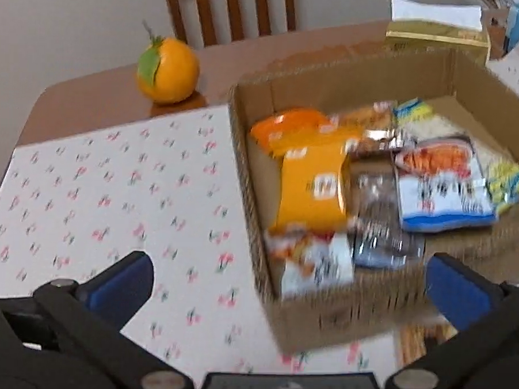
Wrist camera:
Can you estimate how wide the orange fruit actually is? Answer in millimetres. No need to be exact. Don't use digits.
Seventy-nine millimetres
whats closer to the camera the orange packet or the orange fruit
The orange packet
